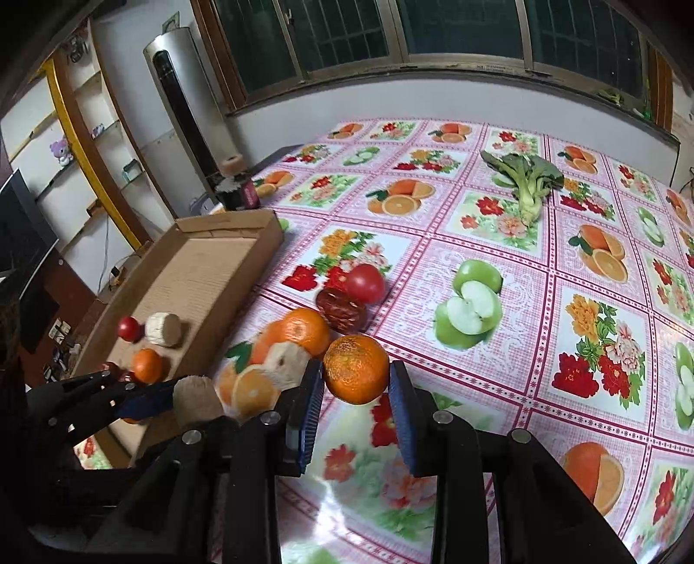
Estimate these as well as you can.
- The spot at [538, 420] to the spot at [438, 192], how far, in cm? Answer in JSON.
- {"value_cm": 26.8}
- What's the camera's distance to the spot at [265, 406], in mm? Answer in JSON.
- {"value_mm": 175}
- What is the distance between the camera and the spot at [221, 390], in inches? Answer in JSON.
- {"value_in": 7.5}
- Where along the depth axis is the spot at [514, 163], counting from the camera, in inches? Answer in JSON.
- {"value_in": 10.9}
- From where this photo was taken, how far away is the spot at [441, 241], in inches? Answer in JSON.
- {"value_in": 9.5}
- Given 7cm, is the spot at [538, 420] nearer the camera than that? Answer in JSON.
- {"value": false}
